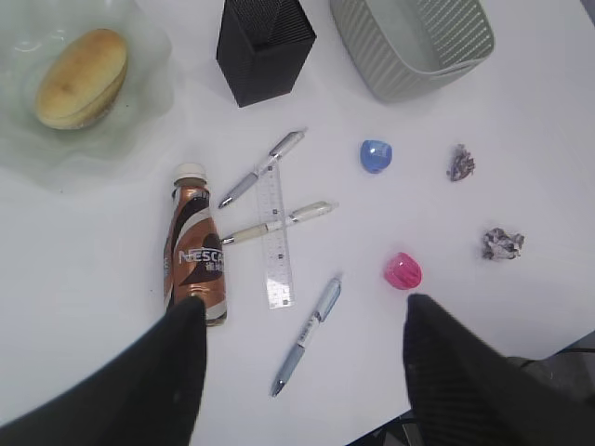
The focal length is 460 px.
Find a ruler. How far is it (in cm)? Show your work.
Position in the image: (275, 250)
Endpoints: (268, 167), (281, 307)
Apparent size = √((281 - 268)² + (307 - 167)²) = 141 px
Physical size ≈ 15.6 cm
Depth = focal length · physical size / apparent size = 460 · 15.6 / 141 = 50.9 cm
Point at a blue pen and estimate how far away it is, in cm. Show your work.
Position in the image: (331, 293)
Endpoints: (274, 396), (340, 278)
Apparent size = √((340 - 274)² + (396 - 278)²) = 135 px
Physical size ≈ 13.9 cm
Depth = focal length · physical size / apparent size = 460 · 13.9 / 135 = 47.4 cm
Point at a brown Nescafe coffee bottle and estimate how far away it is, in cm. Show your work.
Position in the image: (192, 255)
Endpoints: (166, 245), (221, 244)
Apparent size = √((221 - 166)² + (245 - 244)²) = 55 px
Physical size ≈ 5.1 cm
Depth = focal length · physical size / apparent size = 460 · 5.1 / 55 = 42.7 cm
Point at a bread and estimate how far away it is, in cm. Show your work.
Position in the image: (79, 88)
Endpoints: (56, 128), (113, 30)
Apparent size = √((113 - 56)² + (128 - 30)²) = 113 px
Physical size ≈ 11.6 cm
Depth = focal length · physical size / apparent size = 460 · 11.6 / 113 = 47.2 cm
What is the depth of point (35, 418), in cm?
6.8
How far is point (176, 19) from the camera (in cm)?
55.5
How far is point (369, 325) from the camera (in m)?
0.509
